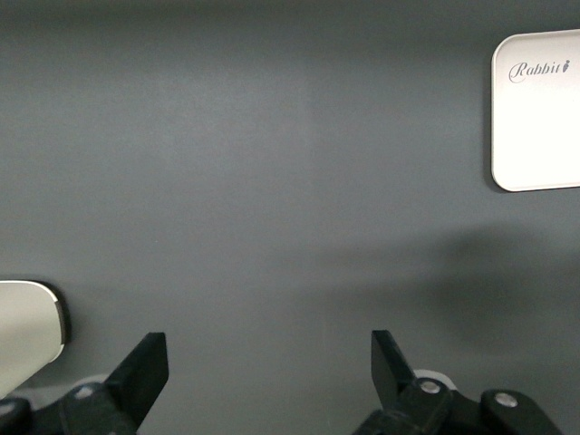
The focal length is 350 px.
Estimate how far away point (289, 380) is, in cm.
56.6
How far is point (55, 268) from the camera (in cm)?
53.5
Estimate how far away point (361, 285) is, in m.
0.545
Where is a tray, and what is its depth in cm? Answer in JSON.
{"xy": [535, 109], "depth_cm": 50.9}
